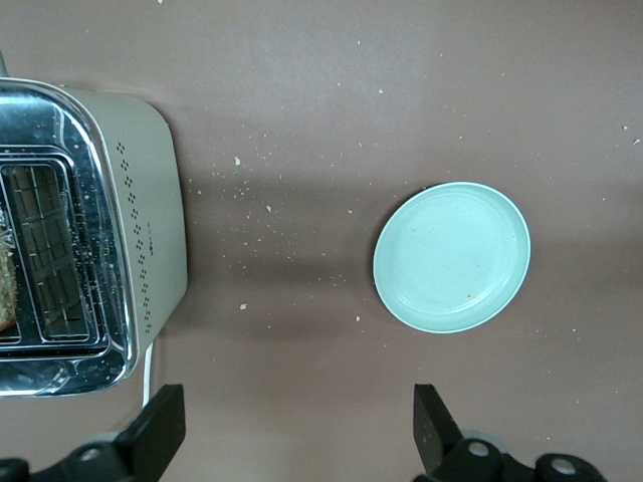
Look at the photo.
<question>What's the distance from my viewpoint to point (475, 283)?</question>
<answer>~514 millimeters</answer>
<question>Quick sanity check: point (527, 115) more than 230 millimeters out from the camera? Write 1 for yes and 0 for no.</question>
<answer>1</answer>
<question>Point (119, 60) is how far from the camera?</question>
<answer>~411 millimeters</answer>
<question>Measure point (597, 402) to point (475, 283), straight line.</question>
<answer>~301 millimeters</answer>
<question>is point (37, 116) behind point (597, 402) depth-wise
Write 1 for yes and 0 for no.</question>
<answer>0</answer>
